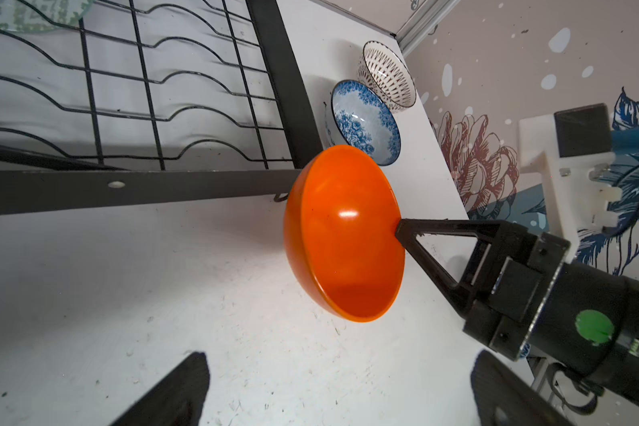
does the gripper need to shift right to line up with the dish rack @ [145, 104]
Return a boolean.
false

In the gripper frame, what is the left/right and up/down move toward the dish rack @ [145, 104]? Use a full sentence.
It's 16.7 cm left and 5.7 cm up in the gripper's frame.

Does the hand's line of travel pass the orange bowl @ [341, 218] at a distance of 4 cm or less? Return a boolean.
true

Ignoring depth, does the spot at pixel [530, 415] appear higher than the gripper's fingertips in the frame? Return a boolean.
False.

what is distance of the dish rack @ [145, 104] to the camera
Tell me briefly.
Close to 23.8 cm.

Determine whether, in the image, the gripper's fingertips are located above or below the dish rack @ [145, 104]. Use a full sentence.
The gripper's fingertips appear below the dish rack @ [145, 104] in the image.

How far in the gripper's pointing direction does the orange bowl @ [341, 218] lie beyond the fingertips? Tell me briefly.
Close to 13.2 cm.

